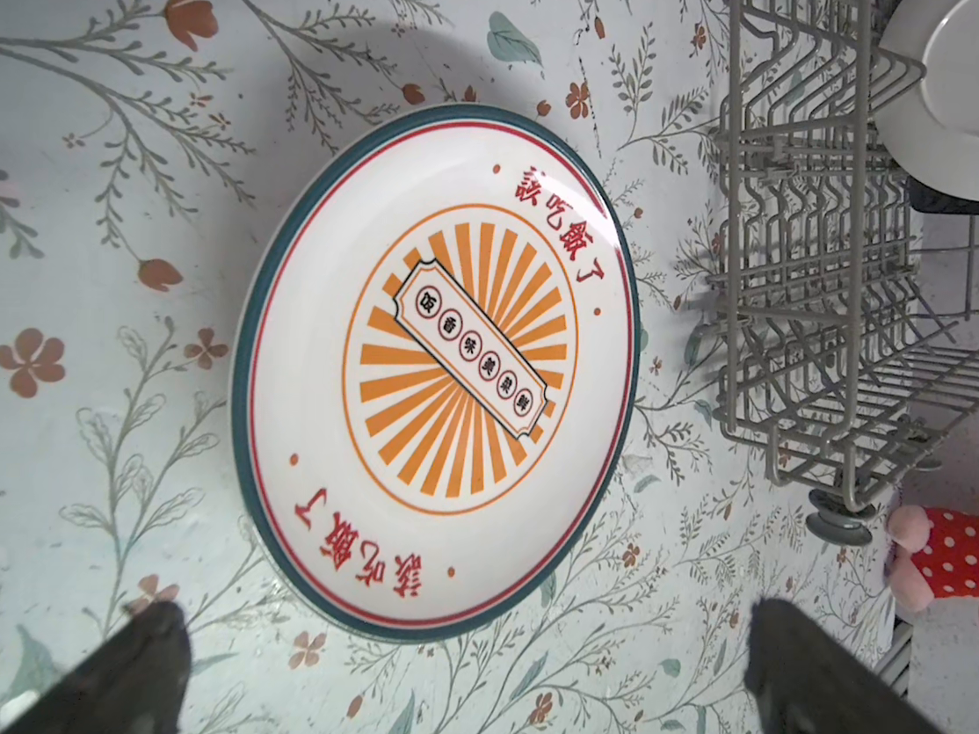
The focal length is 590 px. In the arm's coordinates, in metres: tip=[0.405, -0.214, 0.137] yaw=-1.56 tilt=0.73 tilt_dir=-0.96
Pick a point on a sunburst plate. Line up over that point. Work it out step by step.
Sunburst plate: pixel (459, 366)
Spot straight below the gripper: (287, 457)
Gap right in the image ~ 0.066 m
Gap up in the image ~ 0.015 m
Image right, in the arm's axes = (cos(yaw), sin(yaw)) = (cos(-1.56), sin(-1.56)) = (0.011, -1.000)
Image up, in the arm's axes = (-sin(yaw), cos(yaw)) = (1.000, 0.011)
Move = gap right * image right + gap up * image up = 0.066 * (0.011, -1.000) + 0.015 * (1.000, 0.011) = (0.016, -0.066) m
Goal = tip + move = (0.405, -0.214) + (0.016, -0.066) = (0.421, -0.280) m
Distance to move = sqrt(0.016**2 + (-0.066)**2) = 0.068 m
Lined up before moving (within 0.02 m)? 0.068 >= 0.02, so no
